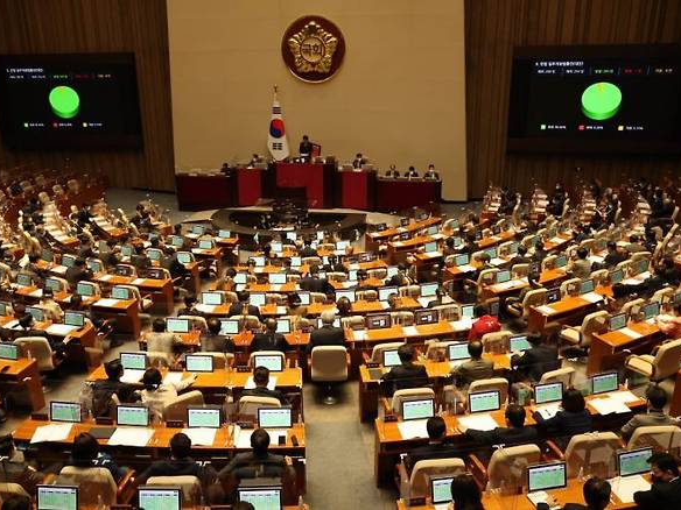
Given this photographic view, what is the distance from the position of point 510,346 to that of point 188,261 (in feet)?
25.1

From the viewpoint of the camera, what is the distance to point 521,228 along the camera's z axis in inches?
634

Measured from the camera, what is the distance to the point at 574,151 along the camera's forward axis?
21.3m

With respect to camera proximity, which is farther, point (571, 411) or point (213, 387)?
point (213, 387)

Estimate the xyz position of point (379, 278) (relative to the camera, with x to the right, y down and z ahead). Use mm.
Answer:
(779, 477, 12720)

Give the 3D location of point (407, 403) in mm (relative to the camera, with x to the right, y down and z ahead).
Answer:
(739, 1639, 7032)

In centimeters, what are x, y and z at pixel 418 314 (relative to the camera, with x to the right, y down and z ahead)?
(121, 94, 1000)

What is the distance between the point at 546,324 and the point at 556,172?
13.4 meters

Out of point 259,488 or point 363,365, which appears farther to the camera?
point 363,365

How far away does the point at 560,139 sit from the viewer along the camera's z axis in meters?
21.2

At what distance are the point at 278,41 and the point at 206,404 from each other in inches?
670

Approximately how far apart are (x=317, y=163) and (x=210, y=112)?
4.92m

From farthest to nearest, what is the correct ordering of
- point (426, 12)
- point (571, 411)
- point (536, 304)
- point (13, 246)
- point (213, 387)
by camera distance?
point (426, 12) > point (13, 246) > point (536, 304) > point (213, 387) > point (571, 411)

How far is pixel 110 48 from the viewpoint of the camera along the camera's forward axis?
23.7m

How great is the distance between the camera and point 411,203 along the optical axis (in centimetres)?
2085

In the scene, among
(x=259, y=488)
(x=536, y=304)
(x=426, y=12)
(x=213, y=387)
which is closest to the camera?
(x=259, y=488)

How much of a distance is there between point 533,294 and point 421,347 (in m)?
2.57

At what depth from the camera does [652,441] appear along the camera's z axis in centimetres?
616

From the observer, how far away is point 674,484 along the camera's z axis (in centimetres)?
515

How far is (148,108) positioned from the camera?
2392 centimetres

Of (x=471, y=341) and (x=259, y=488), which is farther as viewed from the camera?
(x=471, y=341)

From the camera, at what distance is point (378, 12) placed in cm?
2119

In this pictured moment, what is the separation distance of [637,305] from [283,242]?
8.78 m
